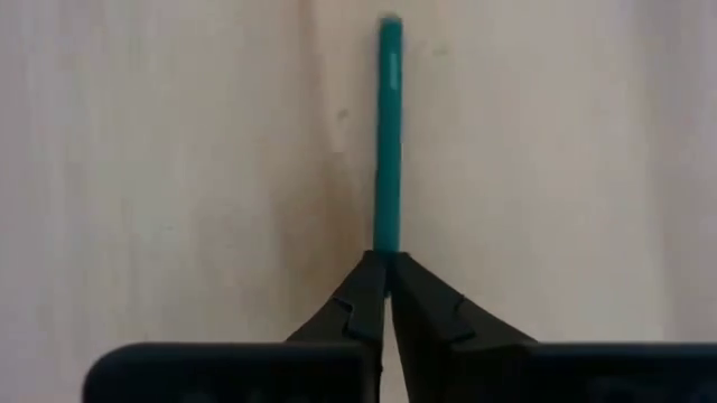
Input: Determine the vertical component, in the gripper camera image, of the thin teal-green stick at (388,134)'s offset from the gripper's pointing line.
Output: Up 36 mm
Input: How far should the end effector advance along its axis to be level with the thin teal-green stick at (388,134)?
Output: 18 mm
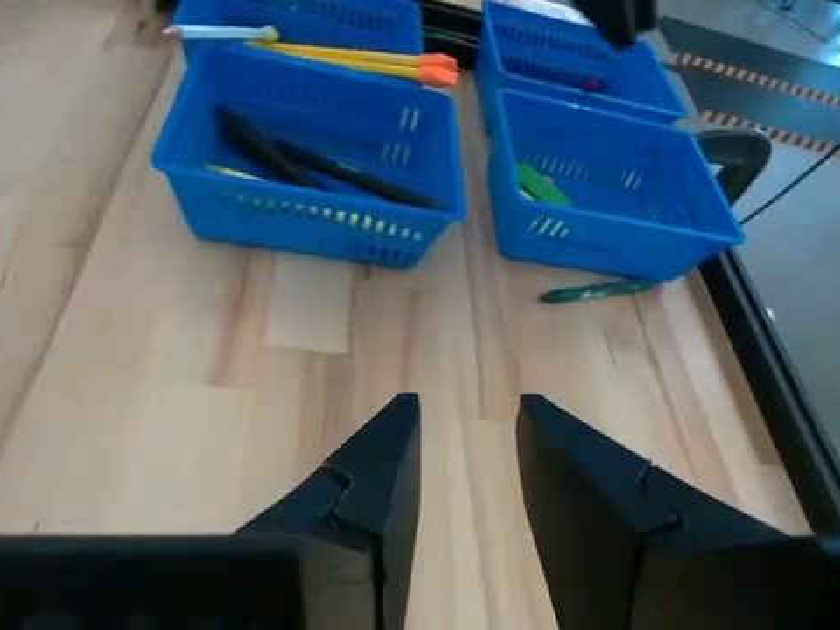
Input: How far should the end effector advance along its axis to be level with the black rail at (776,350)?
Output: 229 mm
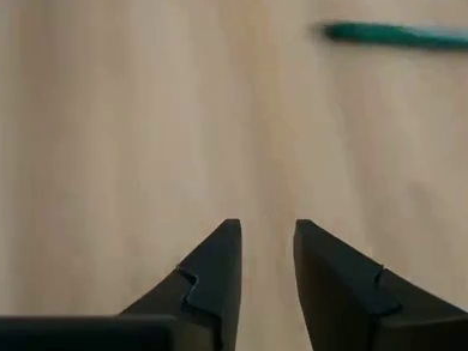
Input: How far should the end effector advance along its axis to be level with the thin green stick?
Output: 82 mm
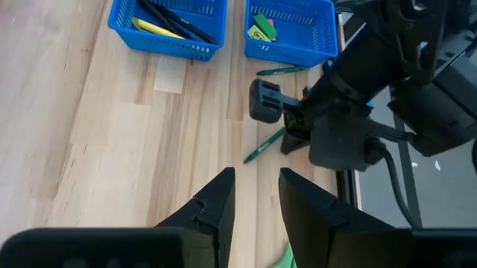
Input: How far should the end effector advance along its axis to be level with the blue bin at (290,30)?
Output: 386 mm
